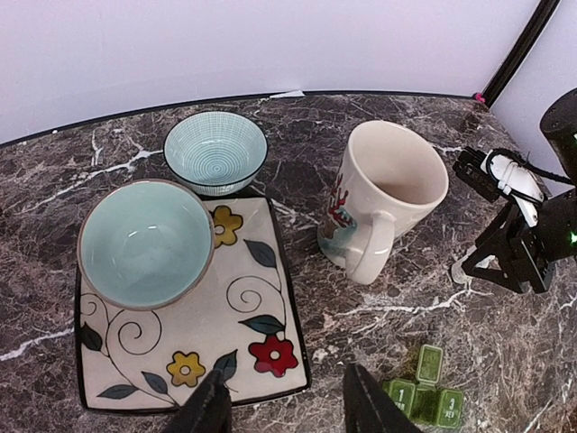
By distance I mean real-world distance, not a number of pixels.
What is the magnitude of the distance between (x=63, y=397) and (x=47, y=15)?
0.437 meters

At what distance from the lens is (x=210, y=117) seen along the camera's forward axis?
0.343 metres

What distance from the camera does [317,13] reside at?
0.390 metres

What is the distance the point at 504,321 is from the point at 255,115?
0.455 metres

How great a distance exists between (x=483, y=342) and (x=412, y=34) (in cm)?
51.0

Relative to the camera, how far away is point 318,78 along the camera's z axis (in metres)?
0.504

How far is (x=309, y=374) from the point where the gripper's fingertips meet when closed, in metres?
0.180

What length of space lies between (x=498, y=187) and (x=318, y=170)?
0.746ft

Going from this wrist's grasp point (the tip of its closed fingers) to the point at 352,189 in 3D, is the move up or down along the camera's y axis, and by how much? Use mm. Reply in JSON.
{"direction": "up", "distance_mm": 75}

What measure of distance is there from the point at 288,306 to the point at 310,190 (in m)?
0.154

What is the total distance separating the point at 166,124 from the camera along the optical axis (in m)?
0.402

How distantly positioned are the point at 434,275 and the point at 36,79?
0.602 meters

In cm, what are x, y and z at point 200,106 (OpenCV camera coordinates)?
(-11.9, -16.4, 42.9)

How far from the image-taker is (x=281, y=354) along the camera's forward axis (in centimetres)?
25.9

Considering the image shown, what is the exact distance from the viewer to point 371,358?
28.1 cm

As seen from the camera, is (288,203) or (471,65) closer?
(288,203)

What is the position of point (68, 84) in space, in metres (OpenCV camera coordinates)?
(-0.310, -0.194, 0.348)

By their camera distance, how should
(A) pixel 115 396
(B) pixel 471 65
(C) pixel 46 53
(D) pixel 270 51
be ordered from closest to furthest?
(A) pixel 115 396 → (C) pixel 46 53 → (D) pixel 270 51 → (B) pixel 471 65

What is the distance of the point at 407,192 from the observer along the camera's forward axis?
0.282 meters

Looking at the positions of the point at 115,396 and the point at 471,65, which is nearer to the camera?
the point at 115,396

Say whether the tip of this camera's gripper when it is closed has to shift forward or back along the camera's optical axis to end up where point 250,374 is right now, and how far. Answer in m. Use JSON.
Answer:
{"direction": "forward", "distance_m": 0.155}

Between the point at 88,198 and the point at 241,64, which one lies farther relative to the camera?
the point at 241,64

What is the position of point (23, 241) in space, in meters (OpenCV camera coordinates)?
(-0.305, 0.028, 0.279)

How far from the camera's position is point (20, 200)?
303 mm

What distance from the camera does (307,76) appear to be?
494 mm

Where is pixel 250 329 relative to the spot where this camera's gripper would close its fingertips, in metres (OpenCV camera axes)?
(-0.031, 0.049, 0.179)

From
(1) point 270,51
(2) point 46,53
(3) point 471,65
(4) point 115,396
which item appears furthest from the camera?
(3) point 471,65
